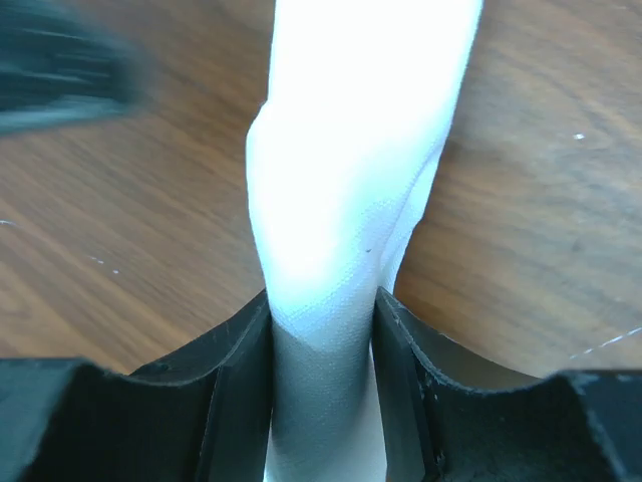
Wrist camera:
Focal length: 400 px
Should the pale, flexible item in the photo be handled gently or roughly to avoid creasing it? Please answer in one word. Gently
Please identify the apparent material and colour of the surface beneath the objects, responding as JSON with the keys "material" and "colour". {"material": "wood", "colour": "brown"}
Verify: the point at x=140, y=84 has smaller depth from the camera than the point at x=294, y=138. No.
Report the depth value at the napkin located at x=351, y=151. 10.8 centimetres.
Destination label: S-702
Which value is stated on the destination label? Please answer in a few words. S-702
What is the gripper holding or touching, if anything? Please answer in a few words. A folded piece of white fabric
how far away is the point at x=10, y=110 from the napkin located at x=351, y=151 7.5 centimetres.
